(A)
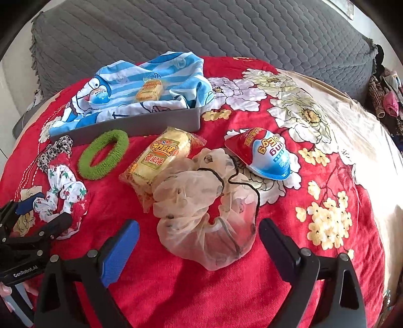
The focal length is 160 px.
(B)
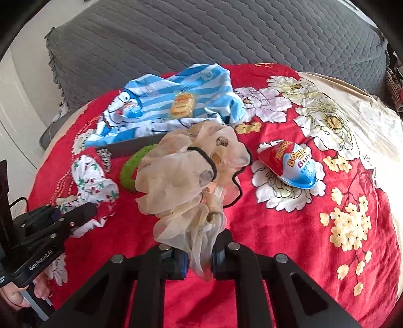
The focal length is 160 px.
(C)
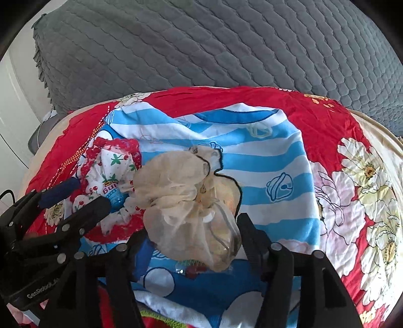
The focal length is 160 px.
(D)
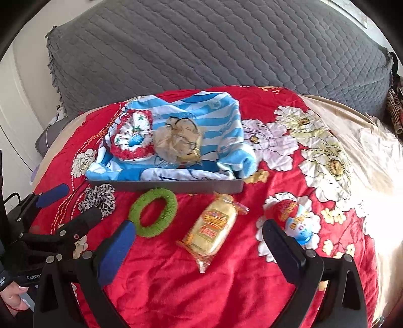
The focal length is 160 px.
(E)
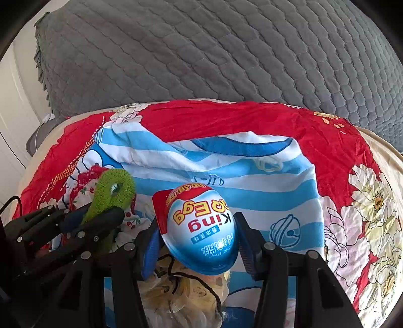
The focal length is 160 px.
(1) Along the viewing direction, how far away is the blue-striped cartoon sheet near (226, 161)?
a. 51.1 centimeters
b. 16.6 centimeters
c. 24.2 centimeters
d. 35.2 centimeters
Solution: b. 16.6 centimeters
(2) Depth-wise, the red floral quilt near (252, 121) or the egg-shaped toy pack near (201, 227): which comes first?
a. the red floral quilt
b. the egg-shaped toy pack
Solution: b. the egg-shaped toy pack
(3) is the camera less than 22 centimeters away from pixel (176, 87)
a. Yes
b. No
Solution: b. No
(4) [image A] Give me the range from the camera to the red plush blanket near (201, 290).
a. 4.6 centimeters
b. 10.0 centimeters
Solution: b. 10.0 centimeters
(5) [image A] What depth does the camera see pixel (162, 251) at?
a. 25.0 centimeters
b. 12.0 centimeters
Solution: b. 12.0 centimeters
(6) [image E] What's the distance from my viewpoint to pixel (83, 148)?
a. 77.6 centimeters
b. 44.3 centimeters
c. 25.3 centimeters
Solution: c. 25.3 centimeters
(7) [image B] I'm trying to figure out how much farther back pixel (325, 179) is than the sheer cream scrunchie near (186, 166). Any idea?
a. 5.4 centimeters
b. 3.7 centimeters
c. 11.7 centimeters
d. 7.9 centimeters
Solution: d. 7.9 centimeters
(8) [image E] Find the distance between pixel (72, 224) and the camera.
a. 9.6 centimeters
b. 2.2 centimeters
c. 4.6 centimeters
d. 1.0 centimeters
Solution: a. 9.6 centimeters
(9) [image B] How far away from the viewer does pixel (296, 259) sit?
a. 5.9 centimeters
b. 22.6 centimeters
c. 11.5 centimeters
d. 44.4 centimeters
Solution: c. 11.5 centimeters
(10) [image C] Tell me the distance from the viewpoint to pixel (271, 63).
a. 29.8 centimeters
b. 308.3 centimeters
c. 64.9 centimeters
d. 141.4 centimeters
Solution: a. 29.8 centimeters
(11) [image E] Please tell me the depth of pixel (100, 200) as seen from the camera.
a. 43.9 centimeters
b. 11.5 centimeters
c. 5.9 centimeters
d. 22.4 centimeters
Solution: b. 11.5 centimeters
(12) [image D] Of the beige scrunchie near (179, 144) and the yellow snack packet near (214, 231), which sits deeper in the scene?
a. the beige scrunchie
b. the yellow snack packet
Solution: a. the beige scrunchie
